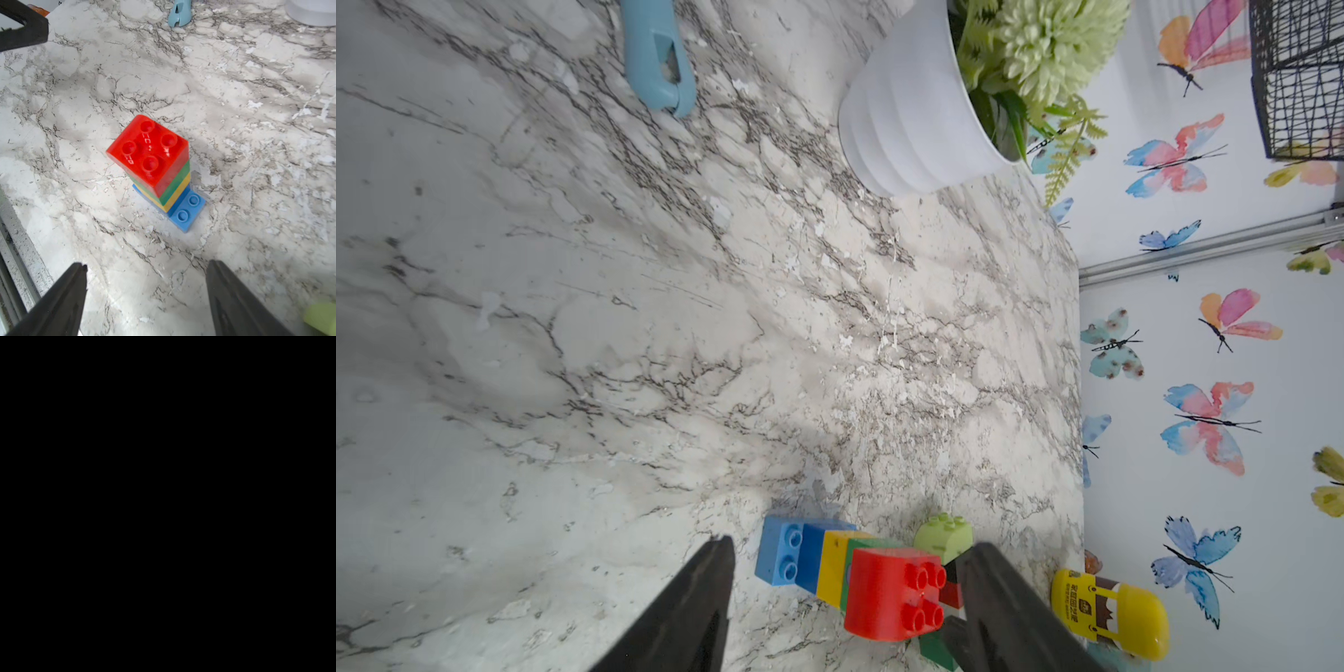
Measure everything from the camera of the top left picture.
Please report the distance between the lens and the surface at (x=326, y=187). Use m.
About 0.185 m.

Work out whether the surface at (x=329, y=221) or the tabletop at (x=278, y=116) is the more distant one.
The tabletop at (x=278, y=116).

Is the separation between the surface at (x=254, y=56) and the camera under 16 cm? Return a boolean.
False

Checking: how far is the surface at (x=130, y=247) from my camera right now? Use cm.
About 17.9 cm.

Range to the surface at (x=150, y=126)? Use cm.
About 11.3 cm.

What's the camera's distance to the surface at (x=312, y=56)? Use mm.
About 245 mm.

